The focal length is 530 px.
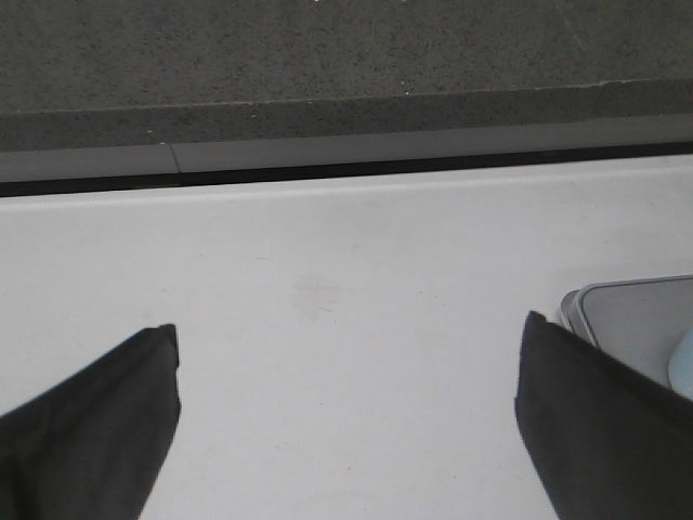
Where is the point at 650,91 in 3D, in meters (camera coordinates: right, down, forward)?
(0.259, -0.124, 0.458)

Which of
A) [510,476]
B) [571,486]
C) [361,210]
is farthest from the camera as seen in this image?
[361,210]

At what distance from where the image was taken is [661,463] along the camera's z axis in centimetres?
7.0

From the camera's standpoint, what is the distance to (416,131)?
474 mm

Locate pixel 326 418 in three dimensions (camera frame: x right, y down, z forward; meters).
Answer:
(-0.014, 0.125, 0.366)

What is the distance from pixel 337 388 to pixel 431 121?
23.7 centimetres

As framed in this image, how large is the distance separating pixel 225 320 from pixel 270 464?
115 mm

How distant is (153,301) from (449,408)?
24.1 centimetres

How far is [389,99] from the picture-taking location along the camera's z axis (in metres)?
0.438

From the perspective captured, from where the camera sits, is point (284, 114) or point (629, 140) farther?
point (629, 140)

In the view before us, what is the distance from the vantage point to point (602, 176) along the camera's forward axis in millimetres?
514

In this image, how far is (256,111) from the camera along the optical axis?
0.437 m

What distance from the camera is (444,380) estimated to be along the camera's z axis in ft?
1.259

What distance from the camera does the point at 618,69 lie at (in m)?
0.459

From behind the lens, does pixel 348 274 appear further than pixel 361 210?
No

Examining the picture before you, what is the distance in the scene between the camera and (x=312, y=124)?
45.2 cm

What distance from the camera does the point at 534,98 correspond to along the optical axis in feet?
1.477

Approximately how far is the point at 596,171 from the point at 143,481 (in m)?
0.518

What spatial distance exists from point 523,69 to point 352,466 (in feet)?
1.137

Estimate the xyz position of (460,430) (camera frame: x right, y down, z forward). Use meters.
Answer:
(0.077, 0.132, 0.361)

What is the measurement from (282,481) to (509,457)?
5.84 inches

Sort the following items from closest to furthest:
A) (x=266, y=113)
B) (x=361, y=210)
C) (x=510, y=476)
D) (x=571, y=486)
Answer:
(x=571, y=486) < (x=510, y=476) < (x=266, y=113) < (x=361, y=210)
